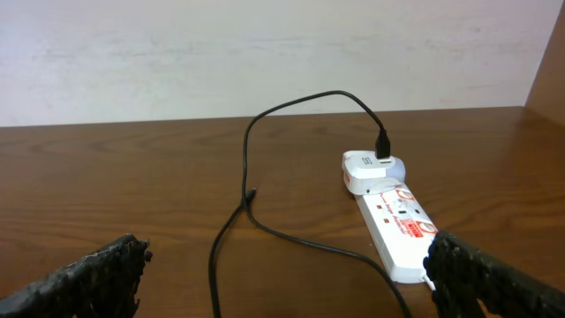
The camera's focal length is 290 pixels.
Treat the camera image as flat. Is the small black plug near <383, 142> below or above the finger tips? above
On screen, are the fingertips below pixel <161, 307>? no
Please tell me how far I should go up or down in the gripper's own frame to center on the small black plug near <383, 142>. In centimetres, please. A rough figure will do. down by 5
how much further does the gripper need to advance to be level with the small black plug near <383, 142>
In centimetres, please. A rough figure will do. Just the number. 25
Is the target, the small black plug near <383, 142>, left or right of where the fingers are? right
